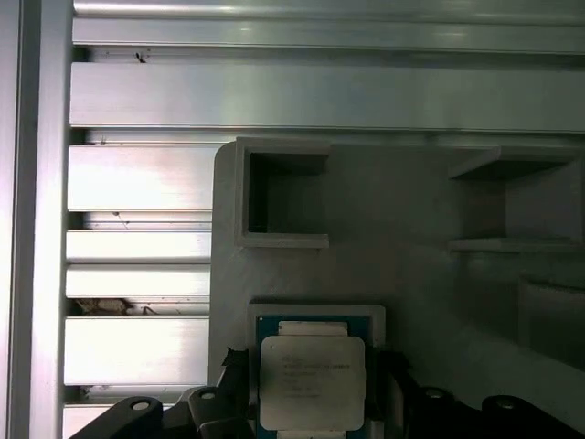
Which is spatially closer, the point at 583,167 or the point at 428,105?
the point at 583,167

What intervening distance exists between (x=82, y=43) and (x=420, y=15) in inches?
6.50

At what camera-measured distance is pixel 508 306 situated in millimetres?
165

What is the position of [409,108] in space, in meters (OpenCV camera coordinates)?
(0.057, -0.056, 0.174)

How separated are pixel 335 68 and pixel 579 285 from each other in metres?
0.154

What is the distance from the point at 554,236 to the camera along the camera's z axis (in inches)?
5.41

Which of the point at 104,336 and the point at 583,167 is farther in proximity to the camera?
the point at 104,336

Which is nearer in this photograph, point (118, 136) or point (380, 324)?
point (380, 324)

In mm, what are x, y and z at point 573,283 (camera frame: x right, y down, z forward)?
(132, 27, 167)

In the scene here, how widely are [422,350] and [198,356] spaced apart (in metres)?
0.102

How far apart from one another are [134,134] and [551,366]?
0.731 feet

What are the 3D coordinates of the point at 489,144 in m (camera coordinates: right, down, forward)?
(0.097, -0.040, 0.176)

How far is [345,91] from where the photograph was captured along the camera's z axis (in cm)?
17.3

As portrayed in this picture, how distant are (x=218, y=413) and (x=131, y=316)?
87mm

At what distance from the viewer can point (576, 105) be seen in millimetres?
176

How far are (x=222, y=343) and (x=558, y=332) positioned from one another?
140mm

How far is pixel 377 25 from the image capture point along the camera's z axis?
0.176 meters

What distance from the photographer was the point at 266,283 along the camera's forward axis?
0.162 metres

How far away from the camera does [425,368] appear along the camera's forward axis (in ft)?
0.537

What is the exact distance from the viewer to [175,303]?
169 millimetres

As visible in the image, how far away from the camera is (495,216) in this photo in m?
0.166
